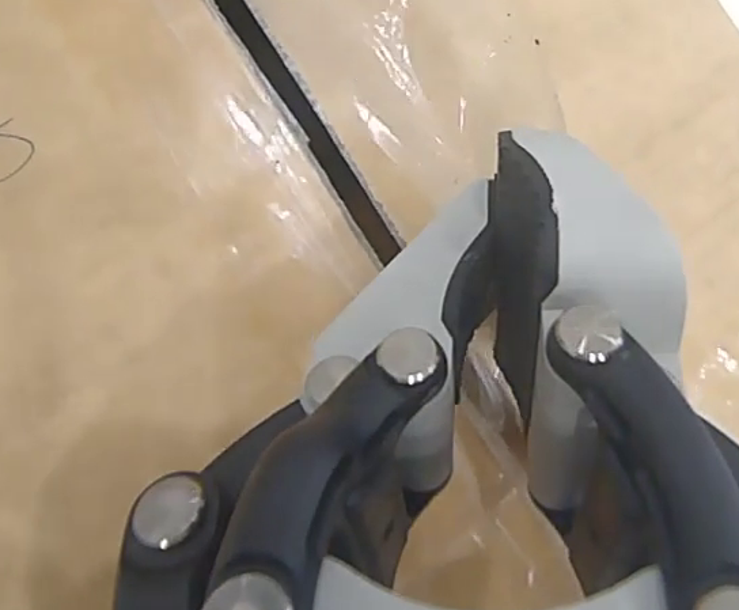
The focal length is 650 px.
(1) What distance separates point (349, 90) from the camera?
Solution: Approximately 154 millimetres
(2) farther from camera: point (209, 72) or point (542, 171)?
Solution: Point (209, 72)
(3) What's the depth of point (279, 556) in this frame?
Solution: Approximately 71 millimetres
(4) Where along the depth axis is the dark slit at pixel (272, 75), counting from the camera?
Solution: Approximately 153 millimetres
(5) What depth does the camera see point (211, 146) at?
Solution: Approximately 151 millimetres
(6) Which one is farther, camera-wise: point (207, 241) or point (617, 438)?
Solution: Point (207, 241)
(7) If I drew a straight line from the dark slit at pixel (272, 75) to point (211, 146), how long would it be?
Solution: Approximately 21 millimetres
